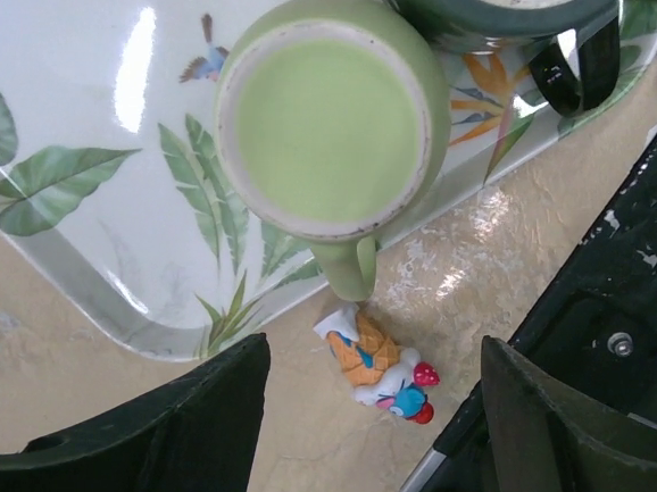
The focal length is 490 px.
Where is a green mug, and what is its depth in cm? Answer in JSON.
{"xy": [334, 99], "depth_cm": 12.3}
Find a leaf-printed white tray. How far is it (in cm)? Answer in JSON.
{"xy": [63, 78], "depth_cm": 21.5}
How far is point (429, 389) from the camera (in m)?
0.285
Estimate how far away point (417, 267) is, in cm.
25.7
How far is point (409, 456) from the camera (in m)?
0.305
